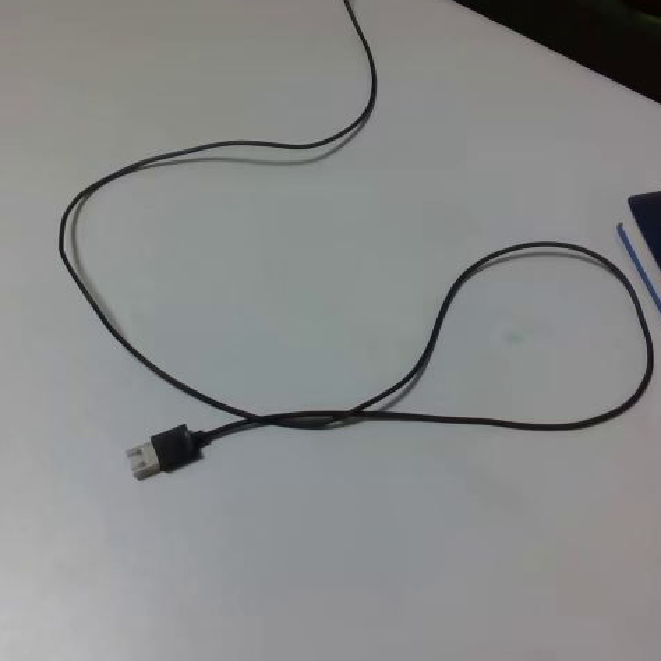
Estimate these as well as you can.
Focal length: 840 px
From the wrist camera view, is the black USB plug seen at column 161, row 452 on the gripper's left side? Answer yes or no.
yes
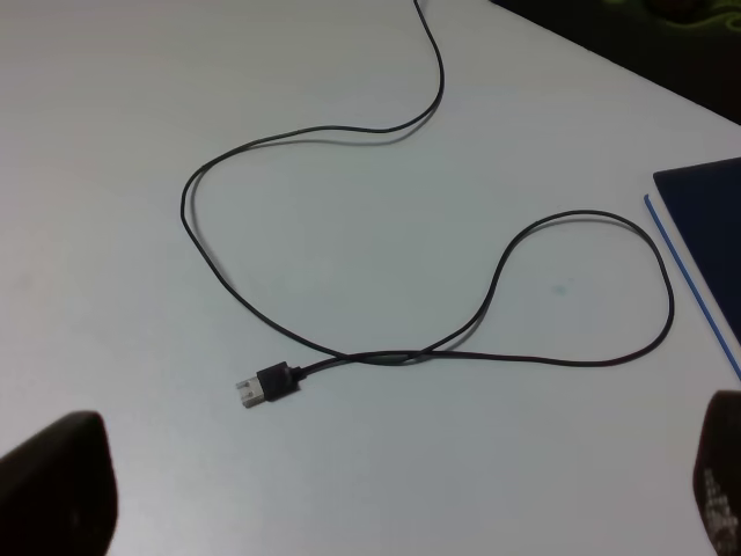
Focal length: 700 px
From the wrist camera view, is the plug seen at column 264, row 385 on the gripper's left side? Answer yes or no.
yes
